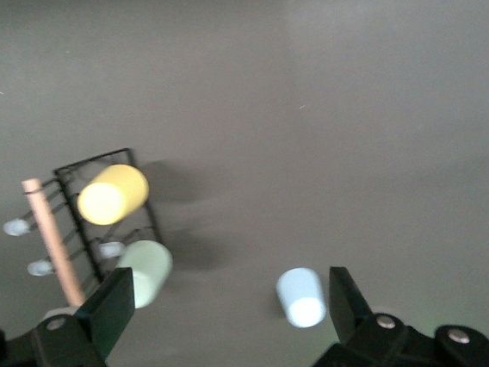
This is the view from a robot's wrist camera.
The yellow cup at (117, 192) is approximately 6.9 centimetres in width.
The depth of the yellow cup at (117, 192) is 43.1 centimetres.
